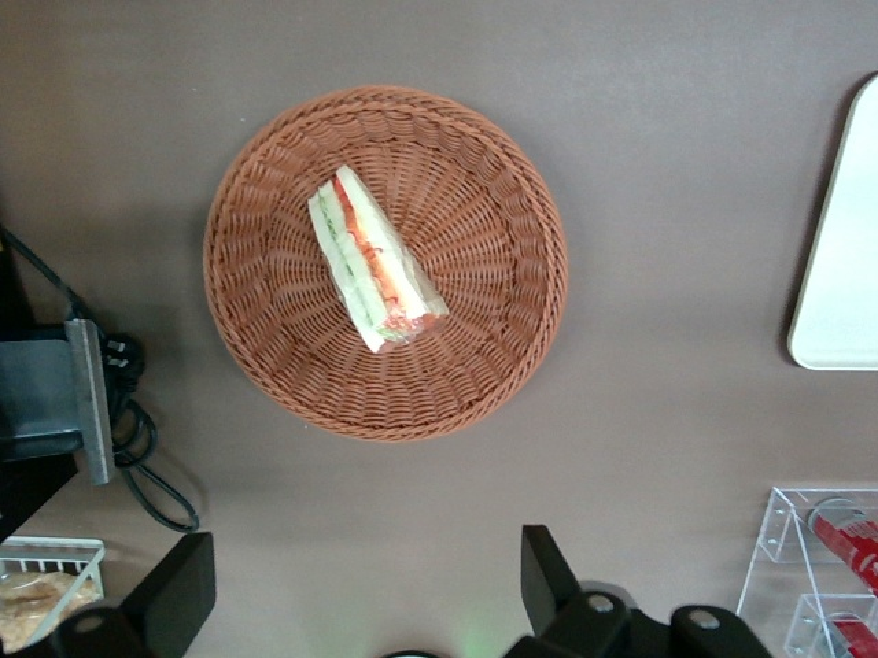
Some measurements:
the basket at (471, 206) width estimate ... 29.0 cm.
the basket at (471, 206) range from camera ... 45.1 cm.
